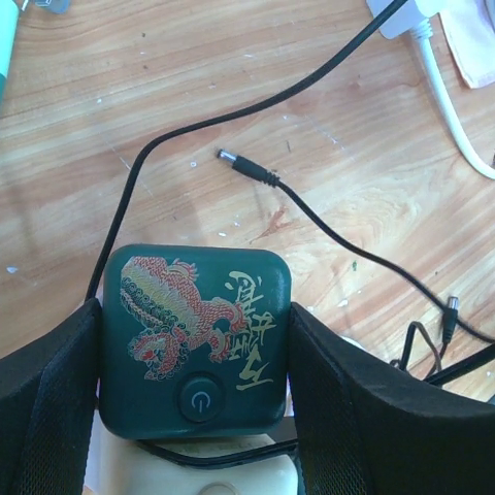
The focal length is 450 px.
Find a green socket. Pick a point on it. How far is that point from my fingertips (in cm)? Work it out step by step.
Where the fingertips would meet: at (197, 307), depth ≈ 14.9 cm
Green socket: at (167, 284), depth ≈ 12.4 cm
Ahead = object depth - fingertip depth = 12.4 - 14.9 = -2.5 cm
Right of the fingertips ≈ -0.8 cm
Down from the fingertips ≈ -1.0 cm
Distance = sqrt(ahead^2 + right^2 + down^2) = sqrt((-2.5)^2 + (-0.8)^2 + (-1.0)^2) = 2.8 cm
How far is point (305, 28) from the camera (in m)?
0.272
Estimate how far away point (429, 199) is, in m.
0.320
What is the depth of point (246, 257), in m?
0.130
